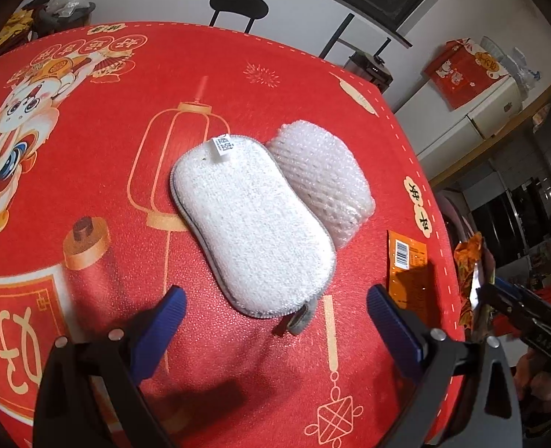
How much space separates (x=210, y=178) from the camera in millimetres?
165

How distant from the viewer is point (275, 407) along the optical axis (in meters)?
0.13

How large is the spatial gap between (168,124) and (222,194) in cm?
11.5

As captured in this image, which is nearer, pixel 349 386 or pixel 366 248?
pixel 349 386

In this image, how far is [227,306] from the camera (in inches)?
6.19

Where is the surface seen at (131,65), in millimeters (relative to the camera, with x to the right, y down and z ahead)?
(-208, -229, 215)

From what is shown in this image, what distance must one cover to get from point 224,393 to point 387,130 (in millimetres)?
487

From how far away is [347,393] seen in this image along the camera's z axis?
157 mm

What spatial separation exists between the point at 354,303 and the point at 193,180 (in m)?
0.18

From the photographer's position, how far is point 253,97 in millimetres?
268

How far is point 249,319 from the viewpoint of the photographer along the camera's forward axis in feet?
0.52

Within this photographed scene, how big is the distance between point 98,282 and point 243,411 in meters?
0.14

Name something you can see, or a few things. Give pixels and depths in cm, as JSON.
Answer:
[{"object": "white sponge", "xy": [252, 228], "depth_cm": 16.0}, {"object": "orange packet", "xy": [406, 261], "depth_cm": 24.9}]

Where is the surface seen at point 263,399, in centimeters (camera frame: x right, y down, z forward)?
(-1.0, 13.4, 13.4)

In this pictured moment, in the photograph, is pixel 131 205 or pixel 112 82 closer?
pixel 131 205

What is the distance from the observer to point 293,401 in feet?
0.46

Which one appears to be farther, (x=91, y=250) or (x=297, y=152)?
(x=297, y=152)

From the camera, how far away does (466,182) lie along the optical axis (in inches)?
83.16
